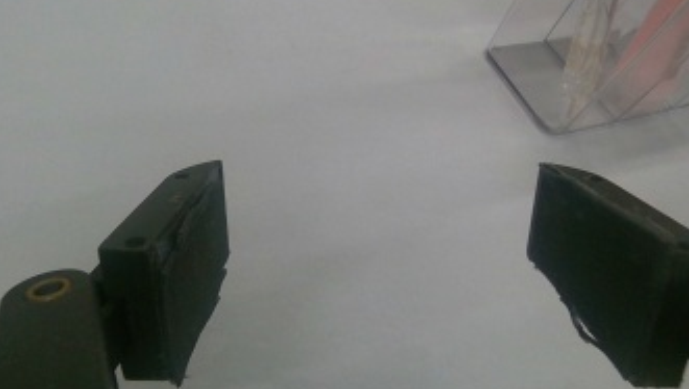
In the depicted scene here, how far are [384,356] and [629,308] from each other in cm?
7.6

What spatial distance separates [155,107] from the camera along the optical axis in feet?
0.54

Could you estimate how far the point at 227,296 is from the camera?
13.4cm

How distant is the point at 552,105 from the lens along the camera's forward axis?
0.21 metres

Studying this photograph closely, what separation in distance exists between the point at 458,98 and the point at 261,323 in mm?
133

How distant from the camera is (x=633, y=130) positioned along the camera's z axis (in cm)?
22.1

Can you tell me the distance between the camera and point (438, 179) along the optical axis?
0.18 m

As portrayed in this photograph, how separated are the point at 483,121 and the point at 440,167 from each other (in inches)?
1.49

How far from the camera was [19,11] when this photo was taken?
175 millimetres

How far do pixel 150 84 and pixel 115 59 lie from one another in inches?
0.74

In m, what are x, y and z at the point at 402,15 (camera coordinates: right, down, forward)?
(0.030, -0.092, 0.230)

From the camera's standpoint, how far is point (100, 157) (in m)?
0.15

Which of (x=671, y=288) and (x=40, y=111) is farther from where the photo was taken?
(x=40, y=111)

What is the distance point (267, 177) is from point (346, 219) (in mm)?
31

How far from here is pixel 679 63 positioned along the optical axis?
0.613 feet

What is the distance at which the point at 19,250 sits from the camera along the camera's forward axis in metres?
0.13

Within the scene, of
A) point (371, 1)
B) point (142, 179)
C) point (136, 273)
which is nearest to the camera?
point (136, 273)

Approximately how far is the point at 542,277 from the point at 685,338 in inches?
3.73

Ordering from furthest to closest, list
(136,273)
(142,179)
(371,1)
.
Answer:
1. (371,1)
2. (142,179)
3. (136,273)

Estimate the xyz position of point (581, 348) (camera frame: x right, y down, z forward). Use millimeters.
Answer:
(78, 51, 151)

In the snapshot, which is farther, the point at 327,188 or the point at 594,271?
the point at 327,188

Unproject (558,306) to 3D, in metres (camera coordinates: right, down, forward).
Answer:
(0.074, 0.039, 0.158)
